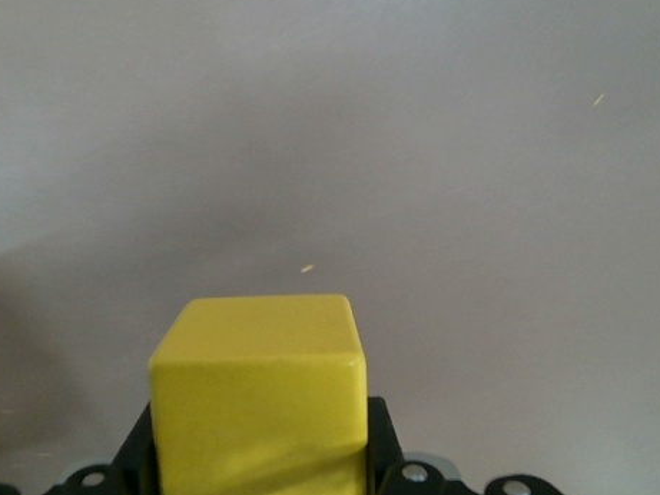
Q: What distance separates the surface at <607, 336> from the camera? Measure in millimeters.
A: 459
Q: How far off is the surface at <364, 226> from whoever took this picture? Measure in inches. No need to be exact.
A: 17
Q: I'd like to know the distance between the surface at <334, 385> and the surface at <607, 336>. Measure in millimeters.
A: 404
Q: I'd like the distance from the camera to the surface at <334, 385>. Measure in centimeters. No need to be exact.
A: 12
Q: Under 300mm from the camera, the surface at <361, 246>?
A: nope
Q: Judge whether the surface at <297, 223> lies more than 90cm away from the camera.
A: nope
